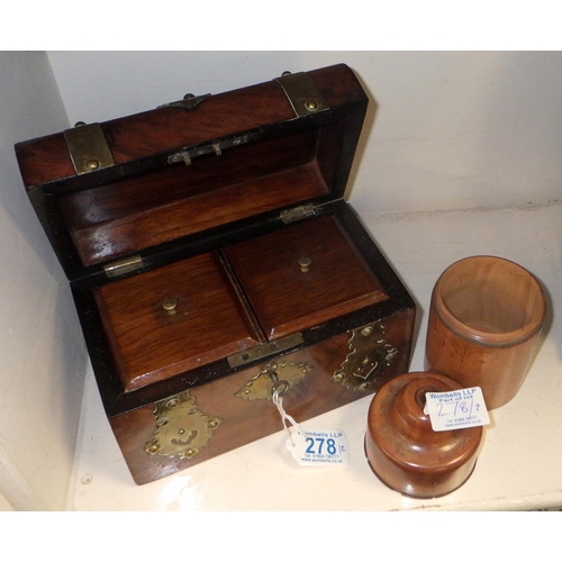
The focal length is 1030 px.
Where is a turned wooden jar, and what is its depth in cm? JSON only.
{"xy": [485, 326], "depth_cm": 70.3}
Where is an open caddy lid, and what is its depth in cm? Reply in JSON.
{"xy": [195, 169], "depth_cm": 67.0}
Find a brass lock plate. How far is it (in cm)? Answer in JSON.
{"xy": [273, 380], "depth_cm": 64.5}
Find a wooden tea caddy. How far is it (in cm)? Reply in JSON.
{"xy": [221, 263], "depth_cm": 68.0}
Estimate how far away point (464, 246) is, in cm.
79.8
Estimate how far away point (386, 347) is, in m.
0.672
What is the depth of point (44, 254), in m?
0.665
